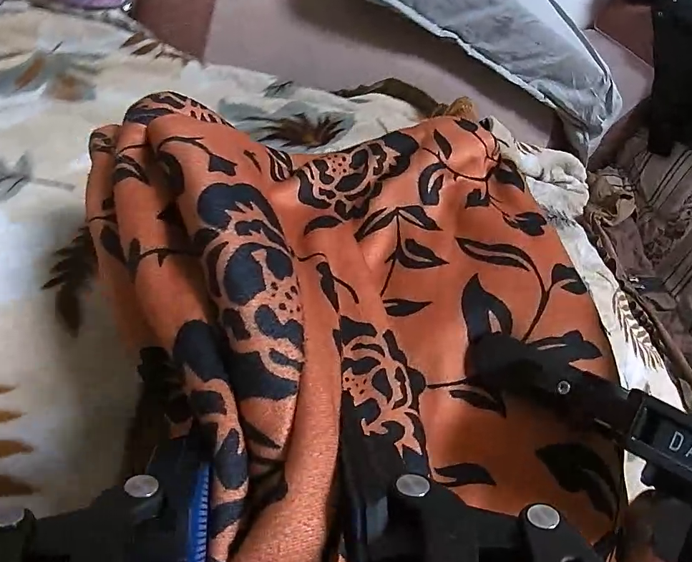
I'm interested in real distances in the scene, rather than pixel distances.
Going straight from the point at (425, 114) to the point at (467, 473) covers 55.7 centimeters.
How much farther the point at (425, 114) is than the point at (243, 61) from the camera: 10.3 centimeters.
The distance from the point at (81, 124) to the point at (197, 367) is 31.3 centimeters.
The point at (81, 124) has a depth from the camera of 30.1 centimeters.
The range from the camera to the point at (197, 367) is 9.7 centimeters.
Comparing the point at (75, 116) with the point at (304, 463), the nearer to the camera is the point at (304, 463).
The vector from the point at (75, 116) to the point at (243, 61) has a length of 26.1 centimeters.
